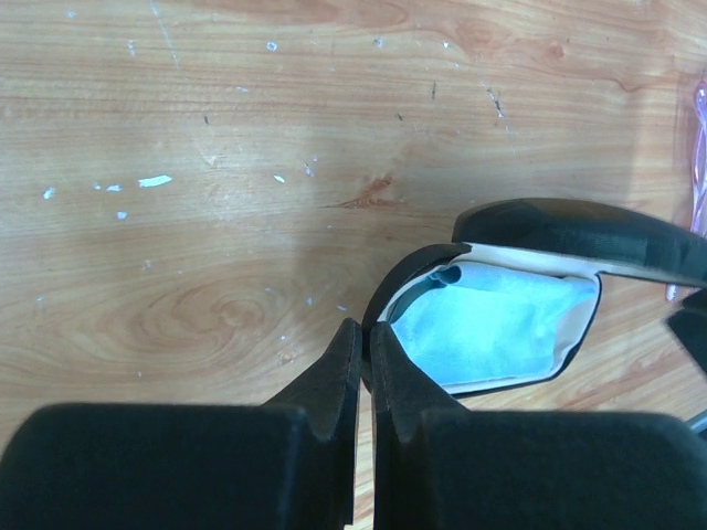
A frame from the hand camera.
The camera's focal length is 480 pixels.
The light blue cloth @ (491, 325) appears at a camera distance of 7.0 inches.
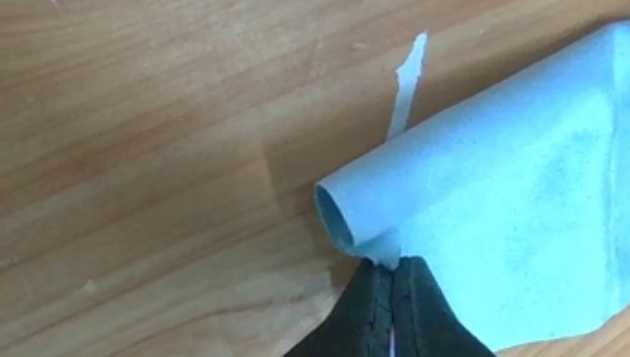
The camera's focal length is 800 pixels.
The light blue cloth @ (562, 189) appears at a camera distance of 6.4 inches.
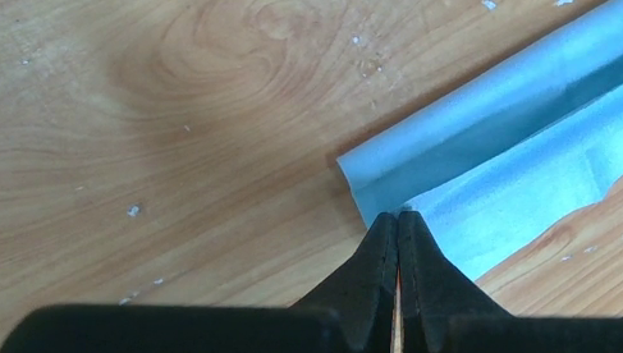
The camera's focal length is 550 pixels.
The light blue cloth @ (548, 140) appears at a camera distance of 6.5 inches.
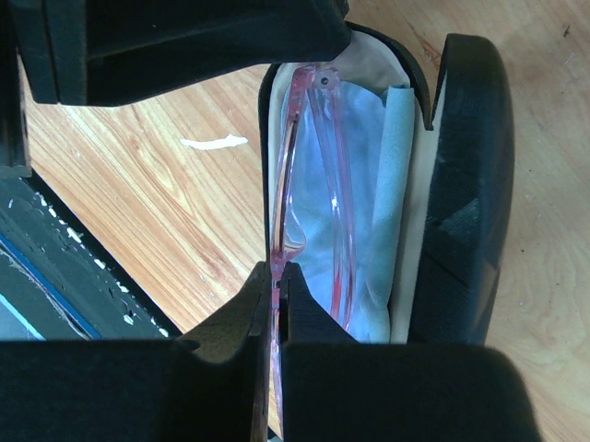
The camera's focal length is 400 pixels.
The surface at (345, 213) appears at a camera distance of 6.1 inches.
